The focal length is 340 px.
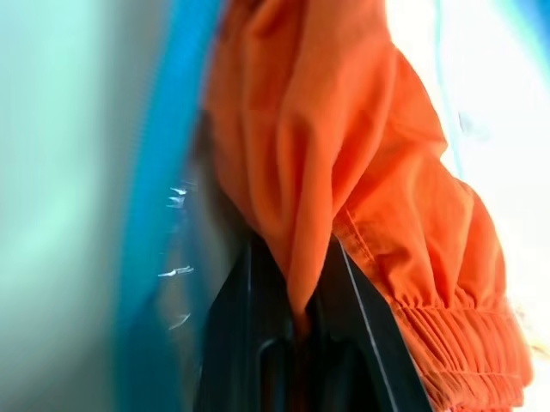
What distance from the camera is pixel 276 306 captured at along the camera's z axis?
0.059m

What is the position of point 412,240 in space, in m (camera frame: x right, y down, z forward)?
(0.040, 0.010, 0.096)

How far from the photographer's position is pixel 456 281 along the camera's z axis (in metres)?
0.108

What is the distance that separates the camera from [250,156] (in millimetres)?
70

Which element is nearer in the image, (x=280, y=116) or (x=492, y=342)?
(x=280, y=116)

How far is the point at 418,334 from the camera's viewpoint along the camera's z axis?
91 mm

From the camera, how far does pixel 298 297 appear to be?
6.3cm

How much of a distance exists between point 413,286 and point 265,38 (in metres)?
0.076

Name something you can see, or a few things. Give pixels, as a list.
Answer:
- cloth (344,130)

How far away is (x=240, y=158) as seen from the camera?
0.245 feet

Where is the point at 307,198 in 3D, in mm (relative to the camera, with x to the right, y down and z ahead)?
(7, -1, 63)

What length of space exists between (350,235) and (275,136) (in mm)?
40

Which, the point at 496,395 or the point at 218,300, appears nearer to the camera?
the point at 218,300

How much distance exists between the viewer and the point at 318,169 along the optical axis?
6.3 cm

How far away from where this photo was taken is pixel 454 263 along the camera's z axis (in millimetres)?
108
